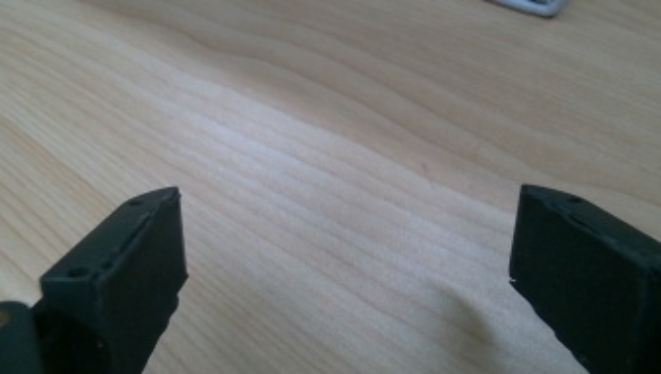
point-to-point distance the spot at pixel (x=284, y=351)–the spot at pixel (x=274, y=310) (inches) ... 0.4
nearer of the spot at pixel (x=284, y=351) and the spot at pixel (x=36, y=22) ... spot at pixel (x=284, y=351)
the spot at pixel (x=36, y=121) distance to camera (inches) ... 5.6
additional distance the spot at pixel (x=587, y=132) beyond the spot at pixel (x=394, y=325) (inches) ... 1.4
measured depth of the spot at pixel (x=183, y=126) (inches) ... 5.7
